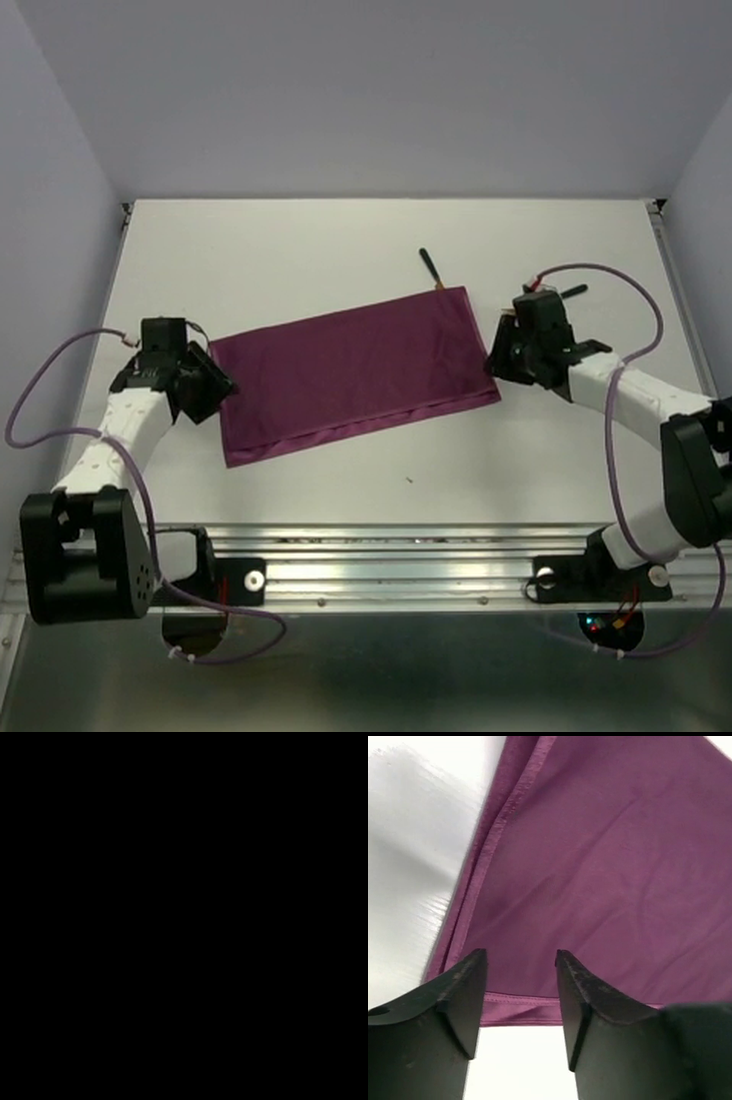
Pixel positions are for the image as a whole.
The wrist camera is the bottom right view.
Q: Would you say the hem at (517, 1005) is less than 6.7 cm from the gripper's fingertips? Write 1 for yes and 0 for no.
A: 0
